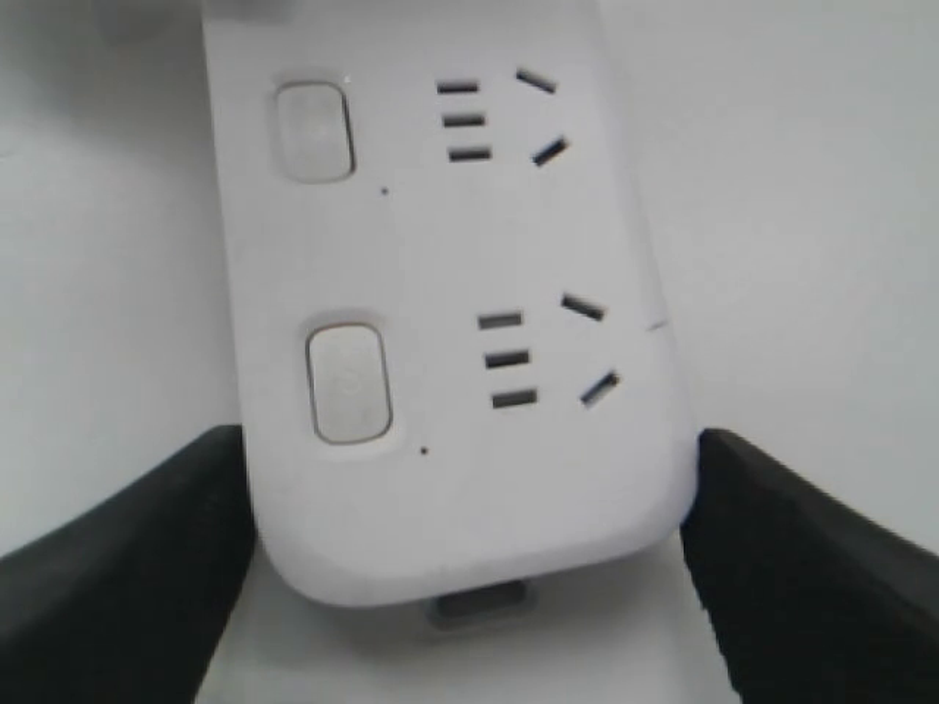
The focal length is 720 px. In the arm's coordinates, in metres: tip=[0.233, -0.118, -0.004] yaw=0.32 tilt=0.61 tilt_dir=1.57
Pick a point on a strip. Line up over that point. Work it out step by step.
Strip: pixel (454, 484)
Spot straight below the gripper: (476, 512)
Offset right in the picture ≈ -0.009 m
Offset up in the picture ≈ 0.005 m
Picture right, in the arm's axes = (cos(yaw), sin(yaw)) = (cos(0.32), sin(0.32)) = (0.949, 0.315)
Picture up, in the arm's axes = (-sin(yaw), cos(yaw)) = (-0.315, 0.949)
Move = offset right × picture right + offset up × picture up = -0.009 × (0.949, 0.315) + 0.005 × (-0.315, 0.949) = (-0.010, 0.002) m
New position = tip + move = (0.233, -0.118) + (-0.010, 0.002) = (0.223, -0.116) m
Length of the move = √((-0.010)² + 0.002²) = 0.010 m
Lined up already (within 0.02 m)? 0.010 < 0.02, so yes
